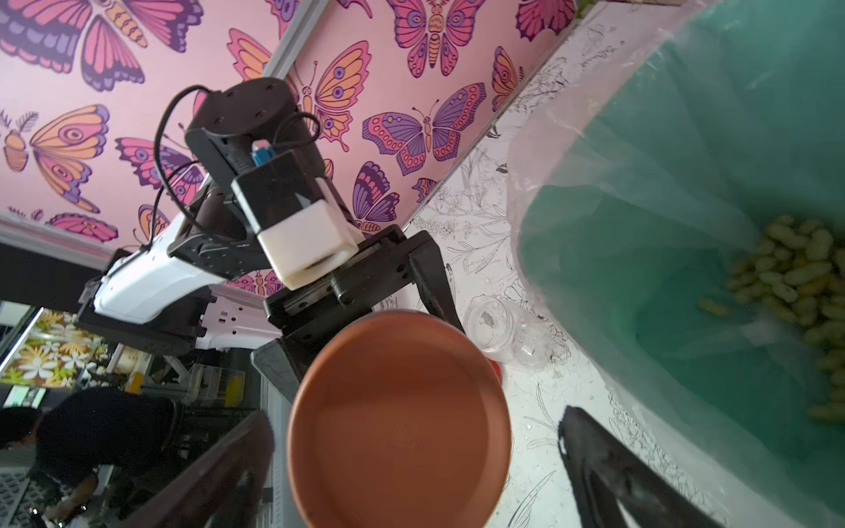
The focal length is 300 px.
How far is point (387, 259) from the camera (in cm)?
19.0
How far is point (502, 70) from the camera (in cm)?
67.7
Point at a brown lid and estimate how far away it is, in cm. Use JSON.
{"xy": [400, 430], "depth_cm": 10.6}
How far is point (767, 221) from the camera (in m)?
0.28
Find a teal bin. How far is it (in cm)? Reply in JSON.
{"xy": [708, 147], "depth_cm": 22.4}
